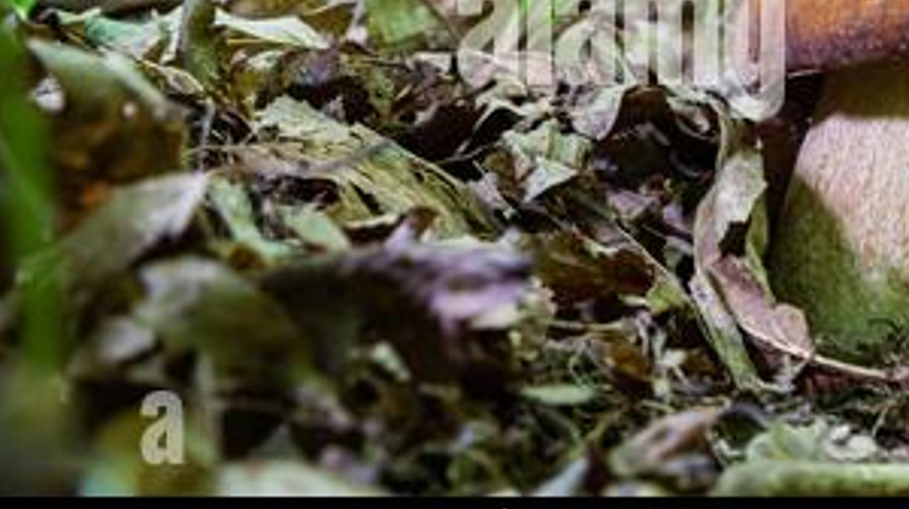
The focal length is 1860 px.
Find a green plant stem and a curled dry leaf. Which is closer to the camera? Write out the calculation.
Green plant stem: pixel (19, 183), depth ~ 31.2 cm
Curled dry leaf: pixel (413, 304), depth ~ 34.6 cm
Compare the depths: 31.2 < 34.6
Closer to the camera: green plant stem
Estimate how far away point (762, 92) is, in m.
0.532
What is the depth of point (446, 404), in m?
0.354
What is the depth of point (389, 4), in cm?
60.9
